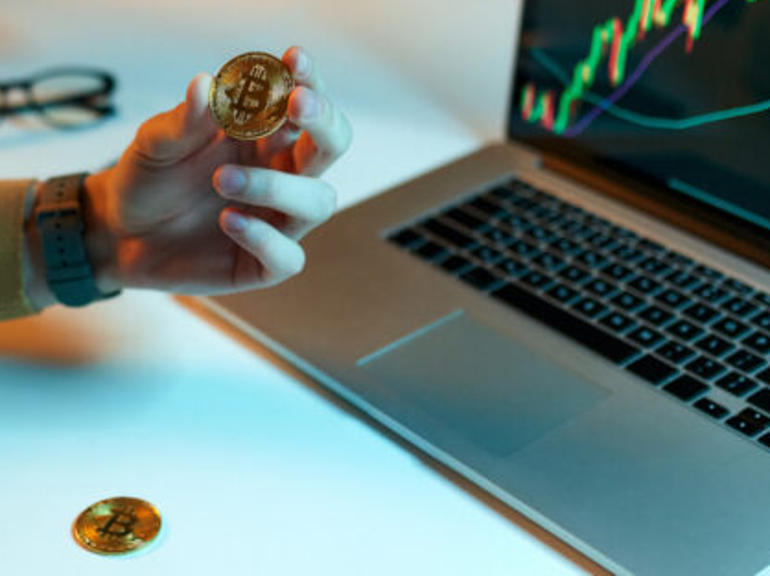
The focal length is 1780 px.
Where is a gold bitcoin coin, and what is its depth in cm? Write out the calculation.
Position in the image: (251, 96)
Edge pixels: (229, 135), (271, 57)
Size in the image = √((271 - 229)² + (135 - 57)²) = 89 px
Real size ≈ 4.0 cm
Distance = focal length × real size / size in the image = 1780 × 4.0 / 89 = 80.0 cm
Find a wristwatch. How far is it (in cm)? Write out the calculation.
Position in the image: (67, 241)
Edge pixels: (56, 177), (78, 306)
Size in the image = √((78 - 56)² + (306 - 177)²) = 131 px
Real size ≈ 6.5 cm
Distance = focal length × real size / size in the image = 1780 × 6.5 / 131 = 88.3 cm
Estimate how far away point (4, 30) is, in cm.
121.6
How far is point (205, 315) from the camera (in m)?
0.908
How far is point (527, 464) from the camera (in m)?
0.792
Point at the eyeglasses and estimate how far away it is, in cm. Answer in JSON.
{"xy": [11, 100], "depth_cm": 111.4}
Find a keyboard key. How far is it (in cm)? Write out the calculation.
Position in the image: (566, 324)
Edge pixels: (500, 289), (632, 356)
Size in the image = √((632 - 500)² + (356 - 289)²) = 148 px
Real size ≈ 7.2 cm
Distance = focal length × real size / size in the image = 1780 × 7.2 / 148 = 86.6 cm
